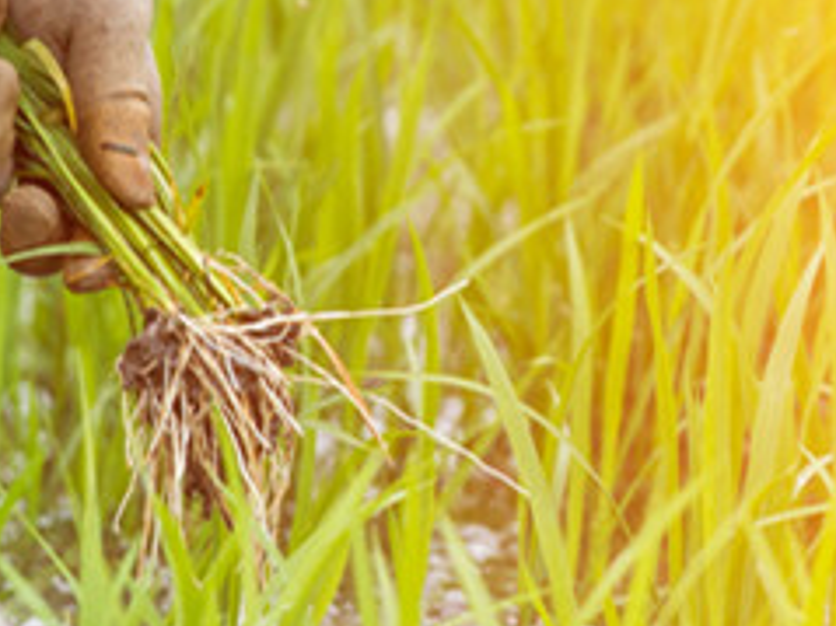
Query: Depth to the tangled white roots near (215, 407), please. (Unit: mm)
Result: approx. 1547 mm
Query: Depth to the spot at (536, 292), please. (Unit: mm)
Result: approx. 1907 mm
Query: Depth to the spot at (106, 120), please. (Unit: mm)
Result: approx. 1535 mm
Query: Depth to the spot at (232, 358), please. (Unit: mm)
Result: approx. 1562 mm
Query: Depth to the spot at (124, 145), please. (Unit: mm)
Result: approx. 1531 mm
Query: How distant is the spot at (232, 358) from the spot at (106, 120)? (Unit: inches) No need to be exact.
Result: approx. 4 in
